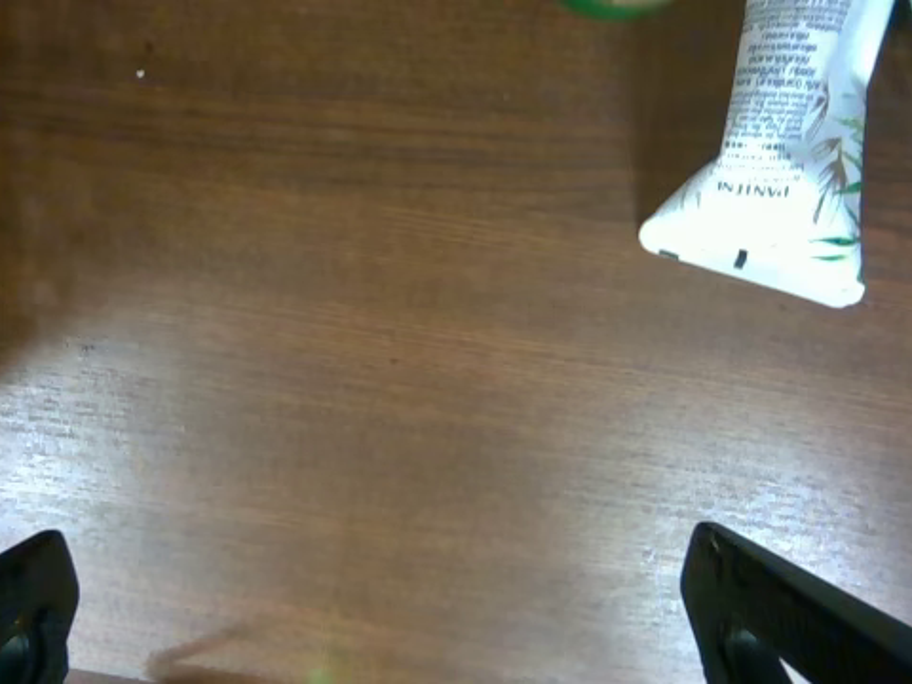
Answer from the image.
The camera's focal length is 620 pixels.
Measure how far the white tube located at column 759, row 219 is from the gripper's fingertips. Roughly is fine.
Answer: about 18 cm
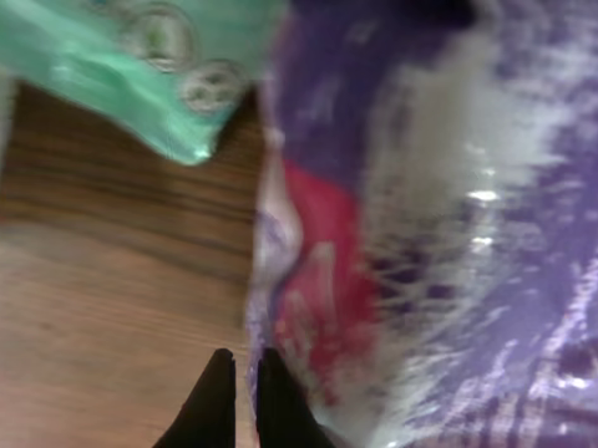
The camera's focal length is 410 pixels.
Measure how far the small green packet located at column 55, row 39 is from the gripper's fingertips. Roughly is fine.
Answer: about 8 cm
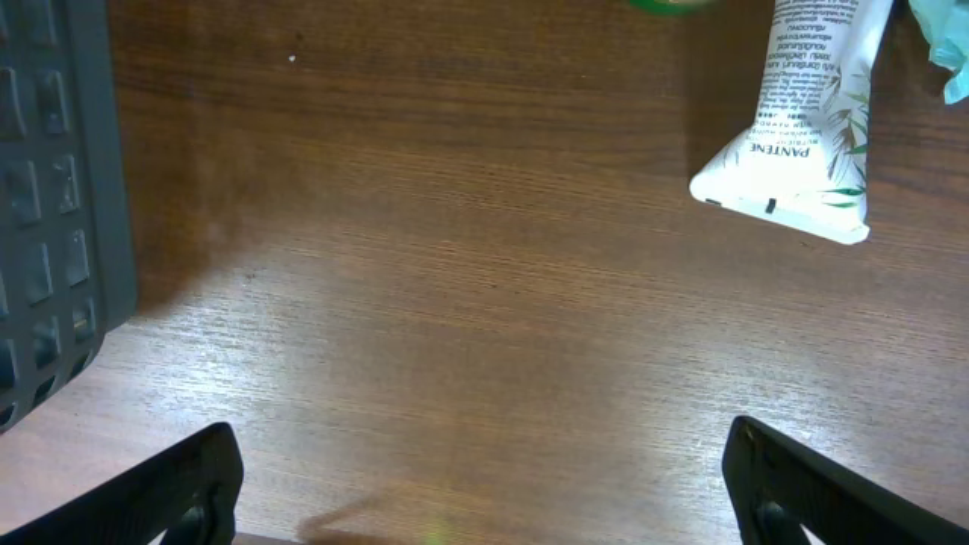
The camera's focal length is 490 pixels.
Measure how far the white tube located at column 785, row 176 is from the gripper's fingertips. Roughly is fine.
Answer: about 18 cm
